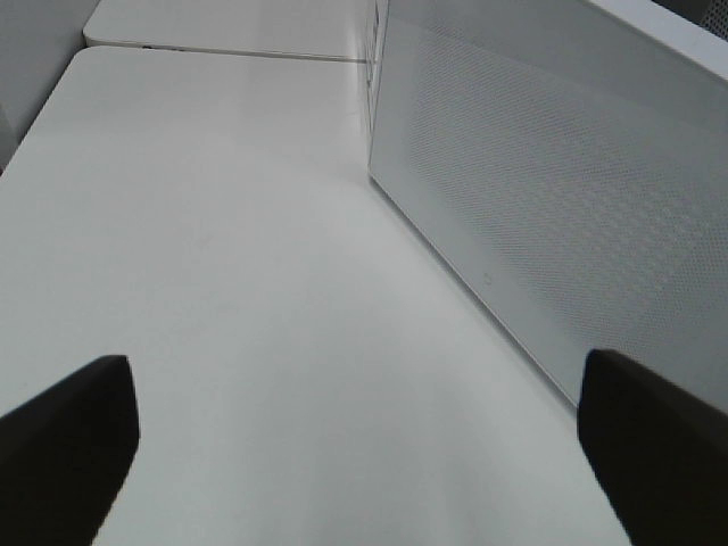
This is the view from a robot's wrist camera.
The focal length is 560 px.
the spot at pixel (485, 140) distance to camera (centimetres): 40
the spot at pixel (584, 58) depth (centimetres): 30
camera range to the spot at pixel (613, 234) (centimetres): 32
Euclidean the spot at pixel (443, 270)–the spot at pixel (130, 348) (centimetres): 26
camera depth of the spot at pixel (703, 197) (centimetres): 27
